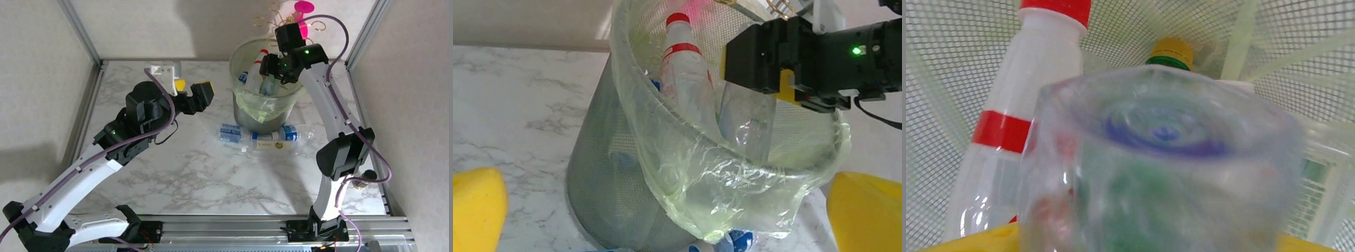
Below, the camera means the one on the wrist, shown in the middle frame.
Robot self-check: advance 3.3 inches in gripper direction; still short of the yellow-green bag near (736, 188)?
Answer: Yes
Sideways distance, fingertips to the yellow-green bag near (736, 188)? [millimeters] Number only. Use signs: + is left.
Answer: -52
